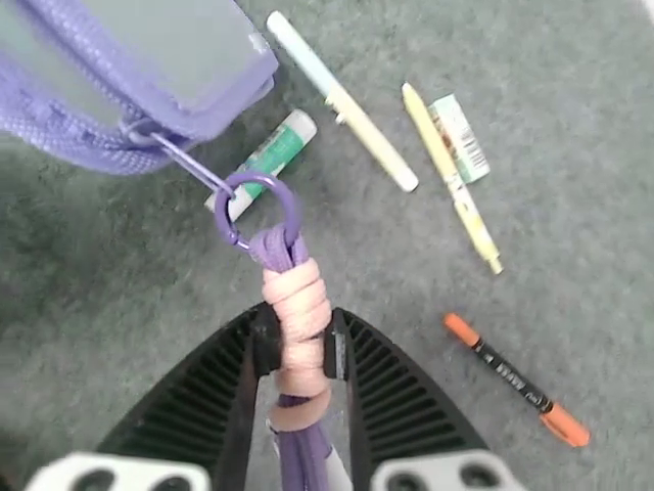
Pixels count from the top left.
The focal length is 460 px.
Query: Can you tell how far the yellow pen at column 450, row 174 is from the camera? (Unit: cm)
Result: The camera is 31.5 centimeters from the yellow pen at column 450, row 174.
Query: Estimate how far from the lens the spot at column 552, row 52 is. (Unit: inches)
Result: 13.9 inches.
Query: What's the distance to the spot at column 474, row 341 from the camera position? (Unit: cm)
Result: That's 31.0 centimeters.
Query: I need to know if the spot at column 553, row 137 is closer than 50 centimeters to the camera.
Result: Yes.
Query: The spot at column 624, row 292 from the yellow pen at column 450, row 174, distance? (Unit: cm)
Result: My estimate is 17.1 centimeters.
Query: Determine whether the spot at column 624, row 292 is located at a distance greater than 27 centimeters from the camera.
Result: Yes.
